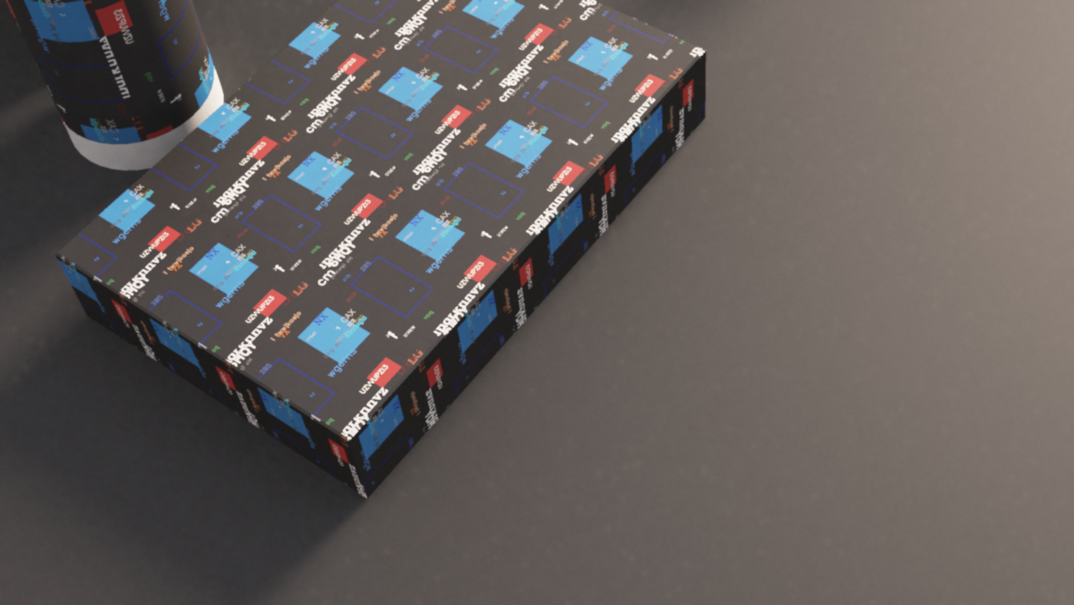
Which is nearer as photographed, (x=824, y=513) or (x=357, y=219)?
(x=824, y=513)

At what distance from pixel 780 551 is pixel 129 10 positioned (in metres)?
0.293

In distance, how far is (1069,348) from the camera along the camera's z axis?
20.84 inches

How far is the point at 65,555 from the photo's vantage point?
1.681ft

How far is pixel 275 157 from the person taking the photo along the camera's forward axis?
56.0 centimetres

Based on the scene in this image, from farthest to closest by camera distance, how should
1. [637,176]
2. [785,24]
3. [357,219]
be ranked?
1. [785,24]
2. [637,176]
3. [357,219]

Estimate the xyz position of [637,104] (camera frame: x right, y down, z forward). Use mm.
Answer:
(36, -71, 561)

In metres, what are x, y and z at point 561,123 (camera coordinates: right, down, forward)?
(0.009, -0.064, 0.559)

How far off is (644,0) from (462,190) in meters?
0.152

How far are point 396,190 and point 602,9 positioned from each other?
4.43 inches

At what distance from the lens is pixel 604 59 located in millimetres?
576

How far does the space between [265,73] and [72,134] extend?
0.282 ft

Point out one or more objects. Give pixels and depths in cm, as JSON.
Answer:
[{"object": "box", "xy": [386, 211], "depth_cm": 54.0}]

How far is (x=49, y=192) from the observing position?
2.000ft

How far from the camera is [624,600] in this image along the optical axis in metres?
0.487

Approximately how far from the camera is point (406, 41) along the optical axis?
0.590 meters

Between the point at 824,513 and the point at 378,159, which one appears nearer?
the point at 824,513

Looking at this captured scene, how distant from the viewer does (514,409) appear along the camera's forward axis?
20.96 inches
